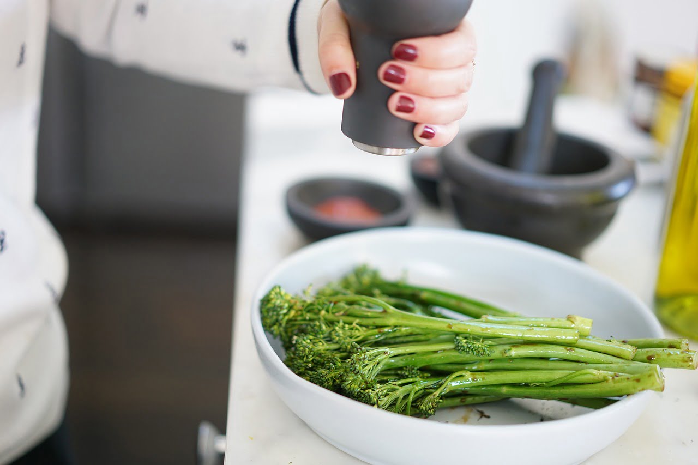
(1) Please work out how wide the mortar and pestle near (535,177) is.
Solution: ~14.4 centimeters
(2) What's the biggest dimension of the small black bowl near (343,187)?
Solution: ~10.5 centimeters
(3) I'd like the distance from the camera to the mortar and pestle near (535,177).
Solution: ~71.3 centimeters
